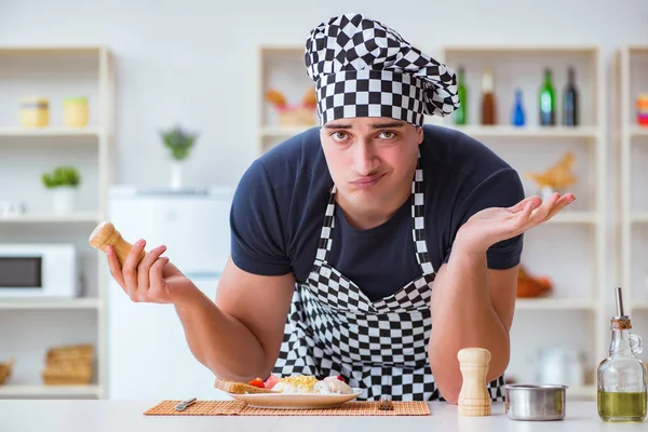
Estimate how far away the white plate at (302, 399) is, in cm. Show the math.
Edge pixels: (234, 399), (359, 396)
Real size ≈ 20.7 cm
Apparent size = √((359 - 234)² + (399 - 396)²) = 125 px
Focal length ≈ 890 px
Depth = focal length · real size / apparent size = 890 · 20.7 / 125 = 147.4 cm
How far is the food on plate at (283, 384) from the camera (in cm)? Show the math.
Edge pixels: (214, 384), (348, 385)
Real size ≈ 22.9 cm
Apparent size = √((348 - 214)² + (385 - 384)²) = 134 px
Depth = focal length · real size / apparent size = 890 · 22.9 / 134 = 152.1 cm
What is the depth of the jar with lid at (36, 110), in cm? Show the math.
Edge pixels: (34, 97), (34, 127)
Real size ≈ 15.5 cm
Apparent size = 127 - 97 = 30 px
Depth = focal length · real size / apparent size = 890 · 15.5 / 30 = 459.8 cm
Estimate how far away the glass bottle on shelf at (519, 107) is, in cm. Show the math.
Edge pixels: (518, 88), (518, 126)
Real size ≈ 20.1 cm
Apparent size = 126 - 88 = 38 px
Depth = focal length · real size / apparent size = 890 · 20.1 / 38 = 470.8 cm
